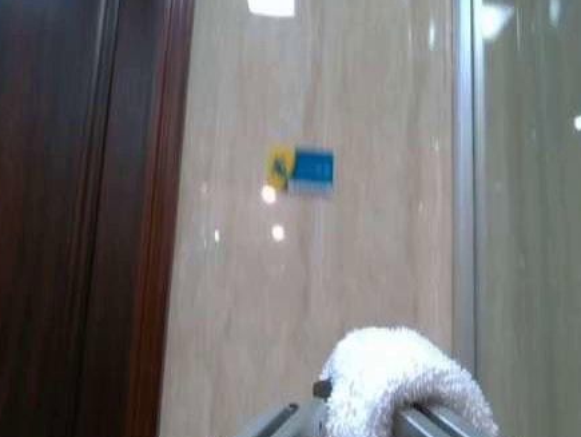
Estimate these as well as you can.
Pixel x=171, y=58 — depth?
0.825 m.

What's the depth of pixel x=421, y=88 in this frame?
0.820 m.

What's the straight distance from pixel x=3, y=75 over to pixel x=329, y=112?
0.664 m.

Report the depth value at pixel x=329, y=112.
0.816 m.

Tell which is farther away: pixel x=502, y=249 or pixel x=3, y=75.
Pixel x=3, y=75.

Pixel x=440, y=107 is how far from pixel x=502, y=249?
0.230 m.

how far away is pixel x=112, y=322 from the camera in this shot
0.847 m.

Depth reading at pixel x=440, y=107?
0.813 m.

